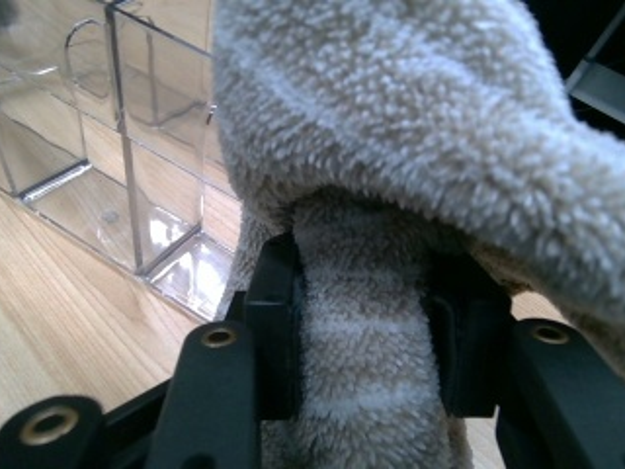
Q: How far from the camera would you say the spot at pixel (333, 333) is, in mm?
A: 76 mm
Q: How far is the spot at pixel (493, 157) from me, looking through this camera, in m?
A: 0.065 m
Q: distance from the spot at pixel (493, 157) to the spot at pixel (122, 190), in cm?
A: 21.8 cm
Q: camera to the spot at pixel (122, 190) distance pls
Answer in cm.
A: 23.7 cm
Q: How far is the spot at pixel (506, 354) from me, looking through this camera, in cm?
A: 6.9 cm
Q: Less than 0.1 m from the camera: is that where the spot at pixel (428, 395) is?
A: yes
